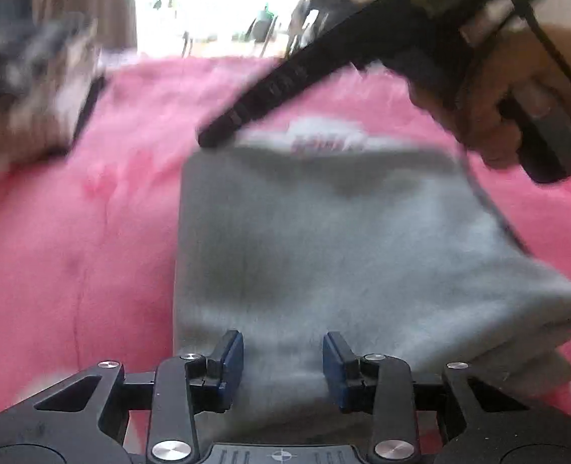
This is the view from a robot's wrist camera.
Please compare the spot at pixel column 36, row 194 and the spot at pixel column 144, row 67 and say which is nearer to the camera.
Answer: spot at pixel column 36, row 194
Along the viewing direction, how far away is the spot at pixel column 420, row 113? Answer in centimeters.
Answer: 58.8
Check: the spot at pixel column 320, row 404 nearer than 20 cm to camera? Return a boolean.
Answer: True
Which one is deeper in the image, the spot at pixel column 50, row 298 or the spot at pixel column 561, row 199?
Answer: spot at pixel column 561, row 199
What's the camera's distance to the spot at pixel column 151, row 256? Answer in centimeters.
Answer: 27.7
